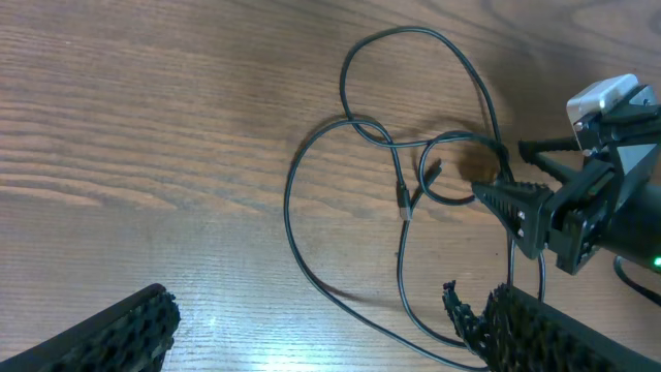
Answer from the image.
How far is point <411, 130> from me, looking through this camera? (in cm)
34.3 cm
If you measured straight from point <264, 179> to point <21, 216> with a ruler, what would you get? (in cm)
19.8 cm
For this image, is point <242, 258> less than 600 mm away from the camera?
Yep
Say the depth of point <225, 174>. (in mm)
305 mm
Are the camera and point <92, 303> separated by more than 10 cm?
Yep
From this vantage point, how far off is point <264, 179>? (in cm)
31.2 cm
